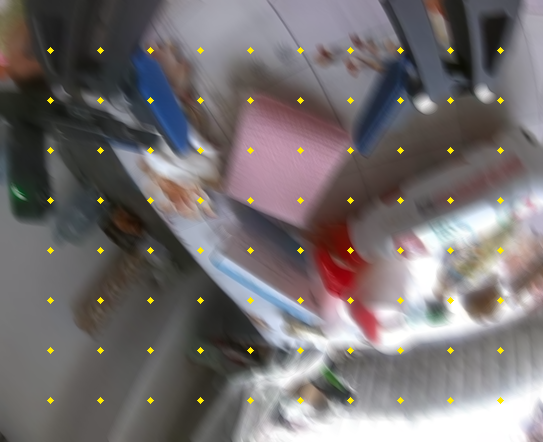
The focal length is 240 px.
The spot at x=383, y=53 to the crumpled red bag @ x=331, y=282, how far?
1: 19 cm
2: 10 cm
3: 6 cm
1: 19 cm
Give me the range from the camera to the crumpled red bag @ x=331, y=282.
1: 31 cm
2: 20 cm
2: 20 cm
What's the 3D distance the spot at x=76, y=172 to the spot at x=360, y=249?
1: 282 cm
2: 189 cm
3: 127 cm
2: 189 cm
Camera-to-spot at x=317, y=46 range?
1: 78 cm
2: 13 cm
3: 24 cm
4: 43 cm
2: 13 cm
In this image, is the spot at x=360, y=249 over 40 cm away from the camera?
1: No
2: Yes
1: No
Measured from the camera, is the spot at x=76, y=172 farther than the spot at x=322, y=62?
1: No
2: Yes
2: Yes
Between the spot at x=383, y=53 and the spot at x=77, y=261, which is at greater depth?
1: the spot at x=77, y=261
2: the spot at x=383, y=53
1: the spot at x=77, y=261
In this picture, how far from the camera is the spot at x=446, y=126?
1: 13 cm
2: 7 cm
1: 13 cm
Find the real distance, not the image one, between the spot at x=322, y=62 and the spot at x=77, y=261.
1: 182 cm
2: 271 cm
1: 182 cm
